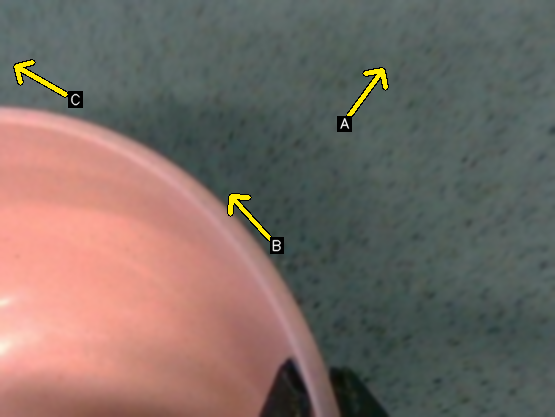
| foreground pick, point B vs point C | Point B |
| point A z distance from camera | 9.2 in |
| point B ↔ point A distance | 3.1 in |
